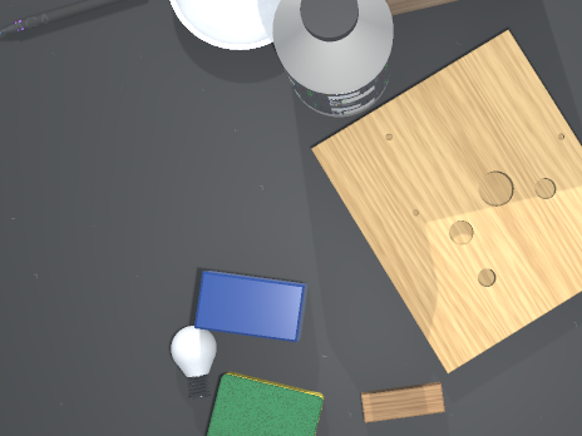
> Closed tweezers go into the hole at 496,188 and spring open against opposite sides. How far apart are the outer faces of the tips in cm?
2.3 centimeters
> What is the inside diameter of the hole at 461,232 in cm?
1.6 centimeters
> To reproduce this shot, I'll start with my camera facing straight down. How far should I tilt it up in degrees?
4 degrees
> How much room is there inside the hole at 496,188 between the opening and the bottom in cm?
1.3 centimeters
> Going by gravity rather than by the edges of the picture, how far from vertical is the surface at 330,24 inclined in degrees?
90 degrees
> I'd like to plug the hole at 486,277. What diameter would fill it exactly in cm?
1.2 centimeters
